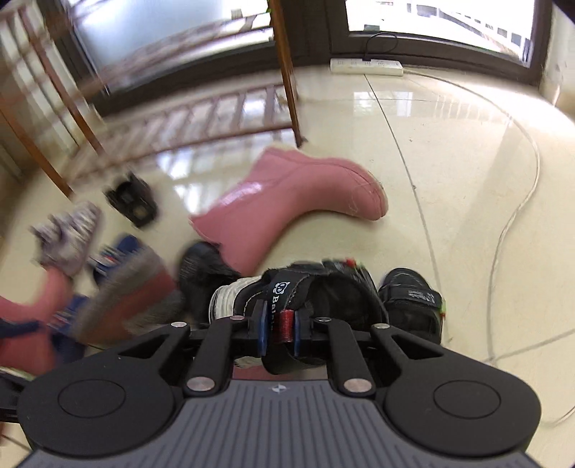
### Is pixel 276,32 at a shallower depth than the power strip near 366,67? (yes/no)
Yes

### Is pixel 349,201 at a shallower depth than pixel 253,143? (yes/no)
Yes

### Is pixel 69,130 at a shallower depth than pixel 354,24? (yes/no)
No

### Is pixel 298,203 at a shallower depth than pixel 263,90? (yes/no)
Yes

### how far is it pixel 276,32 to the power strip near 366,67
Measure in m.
About 0.456 m

